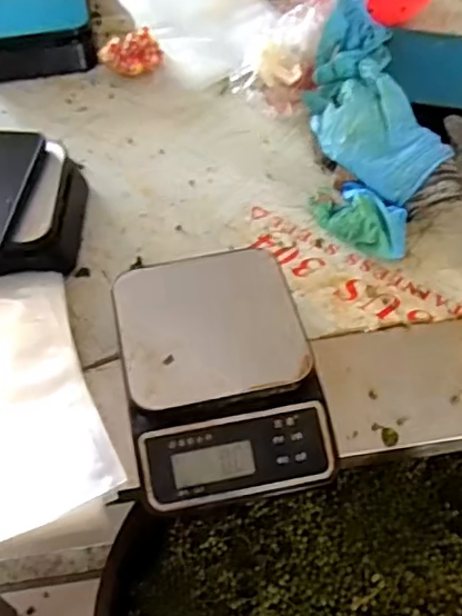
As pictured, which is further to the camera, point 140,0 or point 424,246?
point 140,0

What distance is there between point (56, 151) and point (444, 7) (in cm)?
59.6

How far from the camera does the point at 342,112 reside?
2.254ft

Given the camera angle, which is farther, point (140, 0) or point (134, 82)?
point (140, 0)

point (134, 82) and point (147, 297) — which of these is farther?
point (134, 82)

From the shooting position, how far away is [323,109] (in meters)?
0.736

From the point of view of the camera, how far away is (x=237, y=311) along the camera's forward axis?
53.1cm

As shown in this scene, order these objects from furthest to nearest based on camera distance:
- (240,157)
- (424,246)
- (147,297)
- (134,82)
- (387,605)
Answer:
(134,82) > (240,157) > (424,246) > (147,297) > (387,605)

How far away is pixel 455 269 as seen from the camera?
618mm

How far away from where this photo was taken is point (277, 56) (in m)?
0.762

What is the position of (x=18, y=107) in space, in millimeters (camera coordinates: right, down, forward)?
(-258, -241, 794)

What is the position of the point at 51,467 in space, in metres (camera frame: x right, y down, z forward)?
(-0.133, 0.118, 0.462)

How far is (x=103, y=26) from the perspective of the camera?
906 mm

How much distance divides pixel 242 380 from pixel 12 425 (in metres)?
0.184

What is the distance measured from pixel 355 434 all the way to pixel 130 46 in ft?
1.815

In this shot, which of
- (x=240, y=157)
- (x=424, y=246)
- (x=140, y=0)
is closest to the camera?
(x=424, y=246)

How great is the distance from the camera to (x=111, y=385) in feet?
1.807

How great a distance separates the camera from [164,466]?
47.2cm

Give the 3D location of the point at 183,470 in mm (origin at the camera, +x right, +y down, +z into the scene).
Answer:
(-36, 123, 471)

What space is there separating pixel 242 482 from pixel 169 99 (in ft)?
1.659

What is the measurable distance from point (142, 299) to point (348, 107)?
318 millimetres

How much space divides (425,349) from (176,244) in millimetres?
263

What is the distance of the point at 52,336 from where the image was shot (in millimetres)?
539
